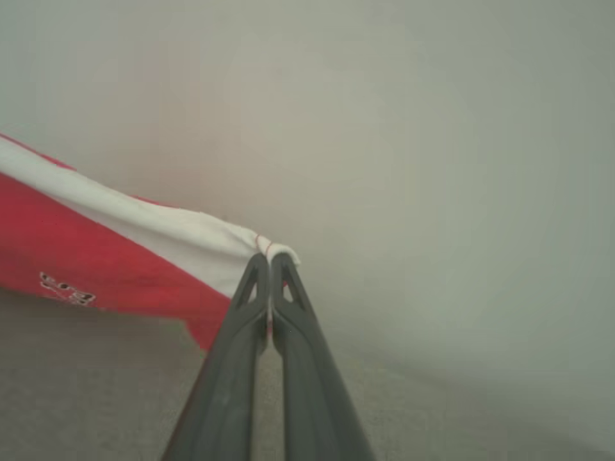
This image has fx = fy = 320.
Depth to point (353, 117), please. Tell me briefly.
I'd say 29.3 centimeters.

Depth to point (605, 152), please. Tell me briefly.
I'd say 25.5 centimeters.

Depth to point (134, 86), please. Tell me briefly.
I'd say 33.6 centimeters.

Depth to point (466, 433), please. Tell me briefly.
I'd say 21.6 centimeters.

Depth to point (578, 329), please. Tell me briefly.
I'd say 31.3 centimeters.

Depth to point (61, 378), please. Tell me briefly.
I'd say 16.7 centimeters.

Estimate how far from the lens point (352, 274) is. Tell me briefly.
I'd estimate 35.7 centimeters.

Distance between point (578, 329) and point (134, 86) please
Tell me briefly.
It's about 51.8 centimeters.

